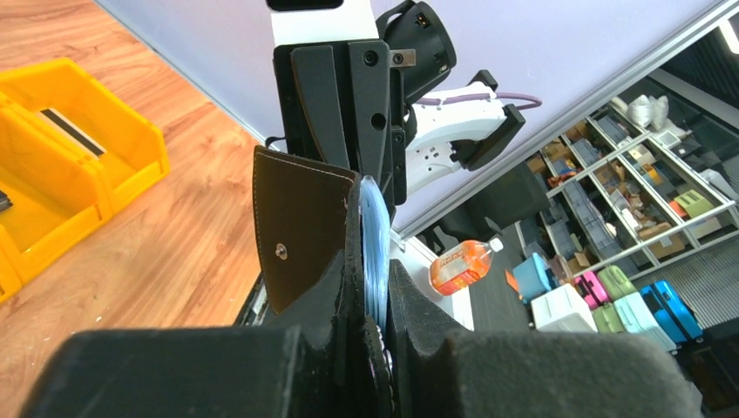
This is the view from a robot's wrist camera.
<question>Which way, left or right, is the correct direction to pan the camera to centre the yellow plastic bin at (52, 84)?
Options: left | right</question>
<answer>left</answer>
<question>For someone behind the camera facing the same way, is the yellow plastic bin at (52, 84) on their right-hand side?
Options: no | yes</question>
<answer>no</answer>
